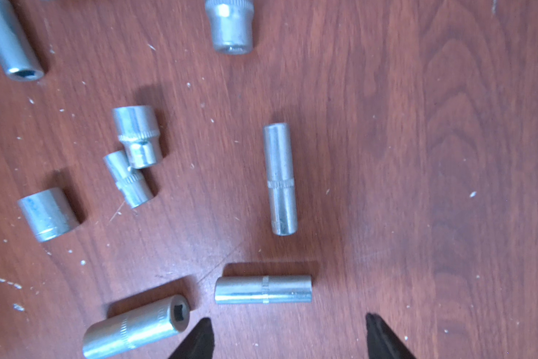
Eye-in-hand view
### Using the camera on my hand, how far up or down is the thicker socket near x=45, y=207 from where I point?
About 3.5 centimetres up.

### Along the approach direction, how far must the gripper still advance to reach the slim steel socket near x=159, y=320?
Something like 1.3 centimetres.

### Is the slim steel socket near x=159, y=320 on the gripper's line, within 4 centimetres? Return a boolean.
false

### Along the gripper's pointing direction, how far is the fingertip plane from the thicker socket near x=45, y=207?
Close to 2.9 centimetres.

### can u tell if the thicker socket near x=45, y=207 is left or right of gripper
I'd say left.

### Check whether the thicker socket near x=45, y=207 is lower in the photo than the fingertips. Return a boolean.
False.

